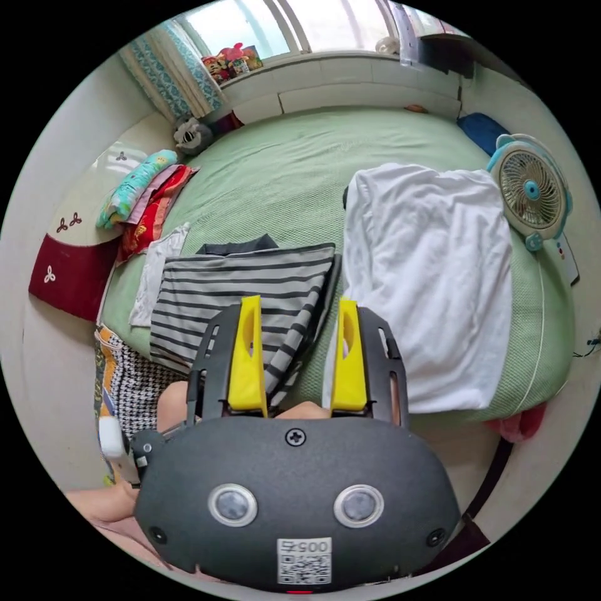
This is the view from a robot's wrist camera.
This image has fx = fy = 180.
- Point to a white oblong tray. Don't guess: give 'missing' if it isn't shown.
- missing
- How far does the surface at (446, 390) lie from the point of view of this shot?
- 0.148 m.
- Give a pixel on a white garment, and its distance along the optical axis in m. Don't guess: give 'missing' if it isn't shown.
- (432, 275), 0.159 m
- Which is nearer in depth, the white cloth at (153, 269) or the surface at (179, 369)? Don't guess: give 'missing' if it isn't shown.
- The surface at (179, 369).
